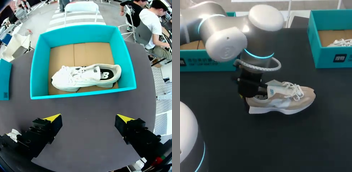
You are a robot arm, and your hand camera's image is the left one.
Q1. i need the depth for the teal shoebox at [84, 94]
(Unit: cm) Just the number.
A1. 21.4

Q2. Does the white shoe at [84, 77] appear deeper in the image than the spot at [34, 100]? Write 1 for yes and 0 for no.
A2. 0

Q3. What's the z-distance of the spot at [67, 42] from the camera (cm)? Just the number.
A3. 36.6

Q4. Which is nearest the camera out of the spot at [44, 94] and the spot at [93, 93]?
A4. spot at [93, 93]

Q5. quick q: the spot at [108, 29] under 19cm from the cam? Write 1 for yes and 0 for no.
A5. 0

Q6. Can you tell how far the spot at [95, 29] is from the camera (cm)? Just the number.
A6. 28.5

